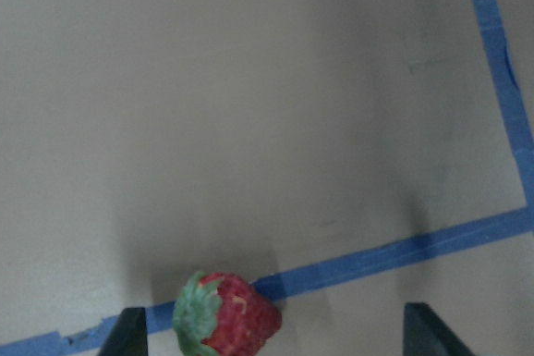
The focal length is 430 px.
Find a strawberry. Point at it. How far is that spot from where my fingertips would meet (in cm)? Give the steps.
Where the fingertips would meet: at (272, 316), depth ≈ 16.0 cm
Strawberry: at (224, 321), depth ≈ 13.4 cm
Ahead = object depth - fingertip depth = 13.4 - 16.0 = -2.6 cm
Right of the fingertips ≈ -1.7 cm
Down from the fingertips ≈ -0.8 cm
Distance = √(ahead² + right² + down²) = √((-2.6)² + (-1.7)² + (-0.8)²) = 3.2 cm
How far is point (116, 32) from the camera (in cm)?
16.1
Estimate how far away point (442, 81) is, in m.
0.168
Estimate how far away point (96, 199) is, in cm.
15.9
